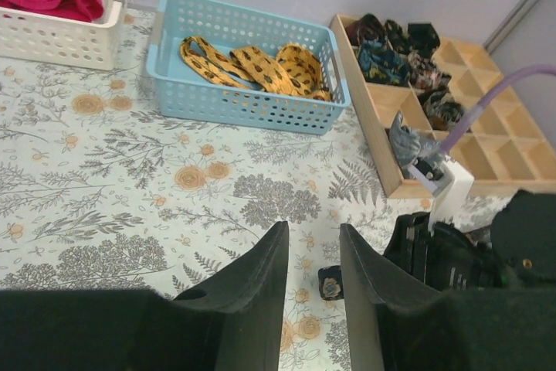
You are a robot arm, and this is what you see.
* **fingertip-to-flower-printed table cover located at x=140, y=195 lateral offset:** Left by 23 cm.
* **the flower-printed table cover located at x=140, y=195 forward distance from tips along the gripper's pointing direction:** 18 cm.
